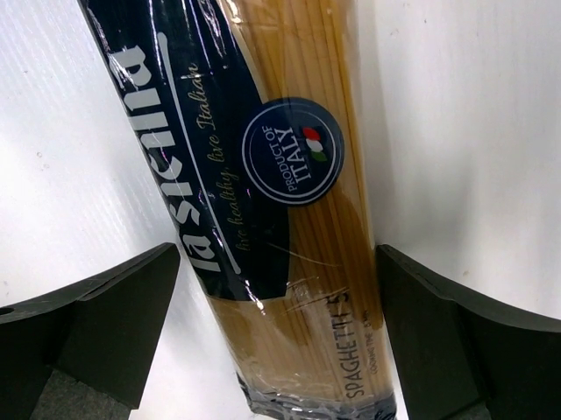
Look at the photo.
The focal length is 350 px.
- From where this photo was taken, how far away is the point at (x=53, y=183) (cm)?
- 14 centimetres
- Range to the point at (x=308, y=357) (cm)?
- 14 centimetres
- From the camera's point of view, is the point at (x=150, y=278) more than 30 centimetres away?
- No
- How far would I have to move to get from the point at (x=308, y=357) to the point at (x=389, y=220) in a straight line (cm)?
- 6 centimetres
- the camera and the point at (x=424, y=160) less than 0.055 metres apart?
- No
